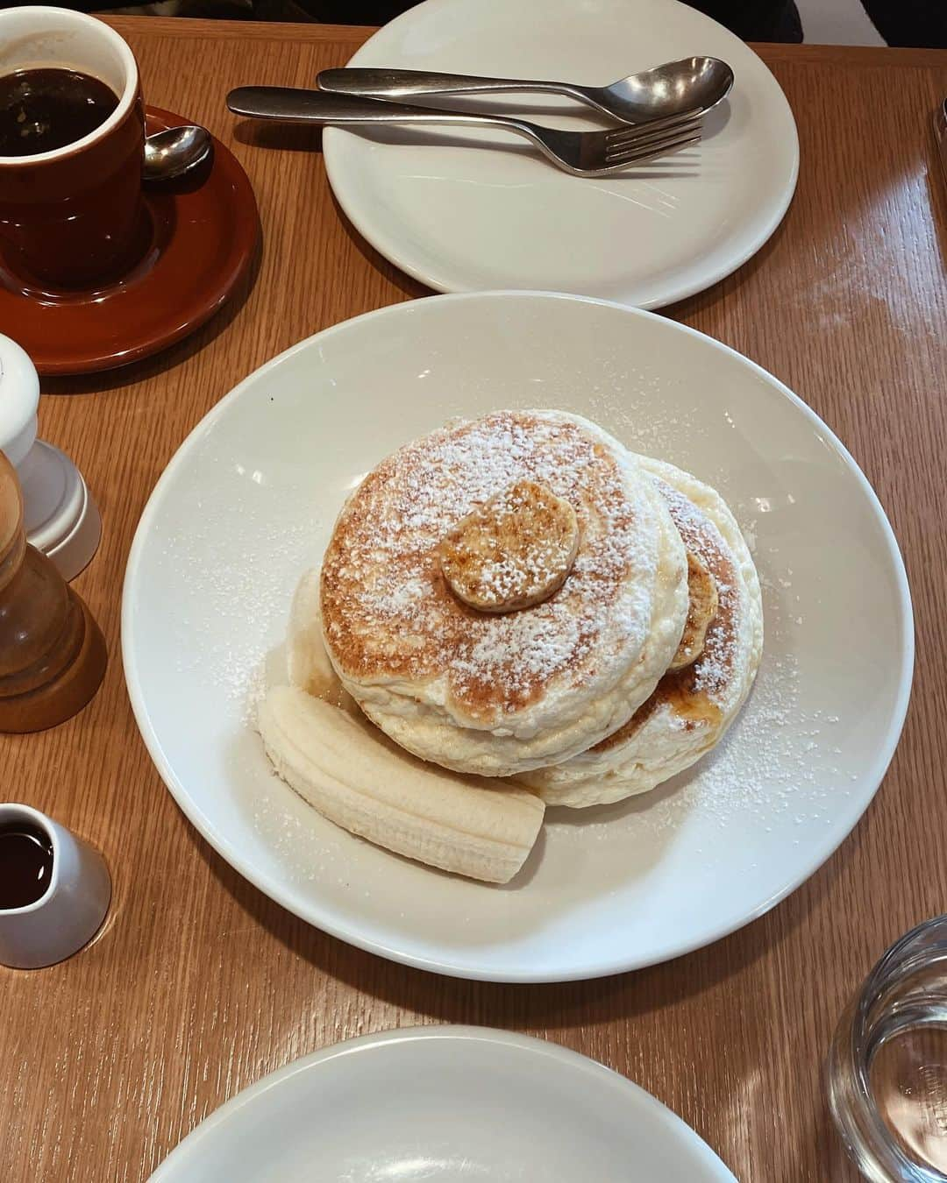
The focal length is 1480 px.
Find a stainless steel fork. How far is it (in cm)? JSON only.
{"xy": [547, 139], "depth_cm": 61.8}
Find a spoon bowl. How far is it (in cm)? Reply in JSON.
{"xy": [665, 90], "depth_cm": 62.8}
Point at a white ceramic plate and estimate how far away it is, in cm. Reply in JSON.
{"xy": [584, 854], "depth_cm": 47.3}
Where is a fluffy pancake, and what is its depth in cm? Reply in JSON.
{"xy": [513, 652], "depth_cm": 45.4}
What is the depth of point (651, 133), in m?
0.621
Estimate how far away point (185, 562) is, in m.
0.503
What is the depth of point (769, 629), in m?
0.509
